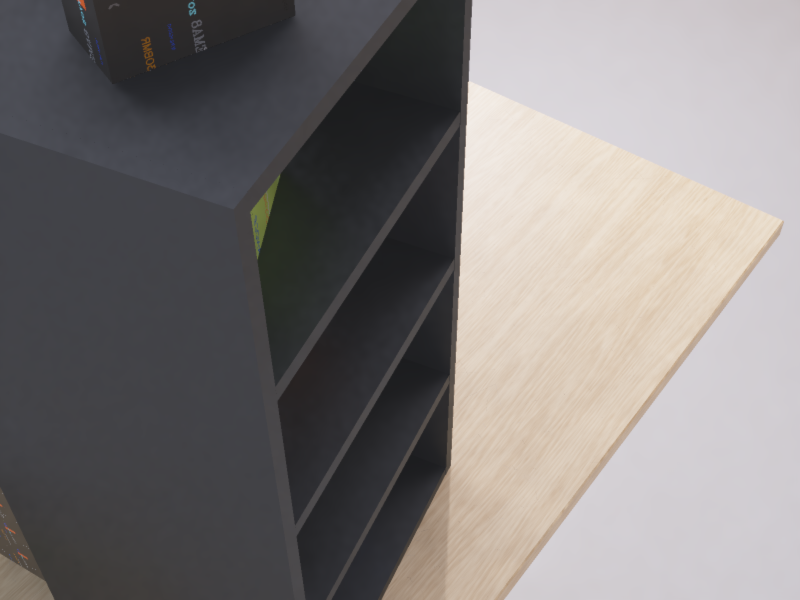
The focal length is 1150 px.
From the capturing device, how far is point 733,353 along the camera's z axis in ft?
7.658

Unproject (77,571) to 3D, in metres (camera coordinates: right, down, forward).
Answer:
(-0.310, 0.261, 1.109)

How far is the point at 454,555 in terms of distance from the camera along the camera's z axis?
49.67 inches

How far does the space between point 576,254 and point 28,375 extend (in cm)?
88.7

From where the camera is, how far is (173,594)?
3.418 feet

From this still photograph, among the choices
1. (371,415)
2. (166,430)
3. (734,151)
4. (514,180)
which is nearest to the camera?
(166,430)

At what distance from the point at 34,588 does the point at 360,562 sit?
1.152ft

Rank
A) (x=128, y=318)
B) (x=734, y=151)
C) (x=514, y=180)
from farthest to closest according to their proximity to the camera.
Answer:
1. (x=734, y=151)
2. (x=514, y=180)
3. (x=128, y=318)

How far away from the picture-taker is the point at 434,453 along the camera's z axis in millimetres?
1310

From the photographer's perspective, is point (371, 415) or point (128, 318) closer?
point (128, 318)

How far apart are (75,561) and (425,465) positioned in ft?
1.352

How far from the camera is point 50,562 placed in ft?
3.689

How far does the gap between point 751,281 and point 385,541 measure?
1465mm

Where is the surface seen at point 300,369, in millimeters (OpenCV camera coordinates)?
(-84, 59, 979)

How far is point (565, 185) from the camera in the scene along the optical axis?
1661 mm

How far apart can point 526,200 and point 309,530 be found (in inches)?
28.43

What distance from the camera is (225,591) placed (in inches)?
38.74

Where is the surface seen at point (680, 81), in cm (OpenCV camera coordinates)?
(71.4, -55.6, 293.4)

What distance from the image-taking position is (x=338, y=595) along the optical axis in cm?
121.4

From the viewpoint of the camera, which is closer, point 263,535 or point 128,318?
point 128,318

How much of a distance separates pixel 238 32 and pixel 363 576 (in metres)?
0.694

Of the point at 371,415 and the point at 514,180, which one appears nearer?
the point at 371,415

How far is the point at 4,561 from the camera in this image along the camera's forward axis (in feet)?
4.135
